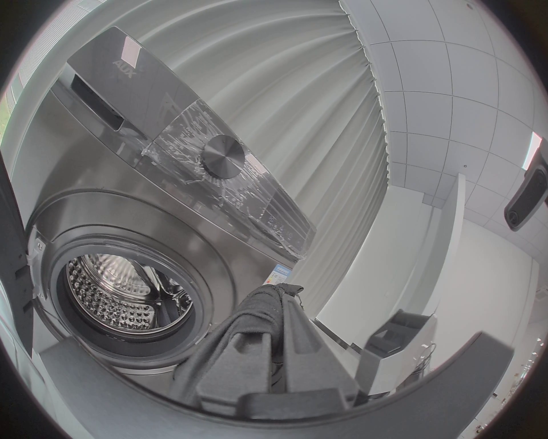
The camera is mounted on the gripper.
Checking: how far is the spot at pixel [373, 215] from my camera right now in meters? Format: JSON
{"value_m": 2.23}
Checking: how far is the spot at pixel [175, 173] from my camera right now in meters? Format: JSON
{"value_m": 0.16}
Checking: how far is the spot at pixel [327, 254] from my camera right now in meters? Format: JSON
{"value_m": 1.48}
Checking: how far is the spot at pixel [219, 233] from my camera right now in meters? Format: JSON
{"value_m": 0.22}
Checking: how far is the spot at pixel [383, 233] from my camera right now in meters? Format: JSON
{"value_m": 2.20}
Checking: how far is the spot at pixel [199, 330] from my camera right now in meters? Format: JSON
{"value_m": 0.26}
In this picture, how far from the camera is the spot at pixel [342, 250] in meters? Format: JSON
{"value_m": 1.71}
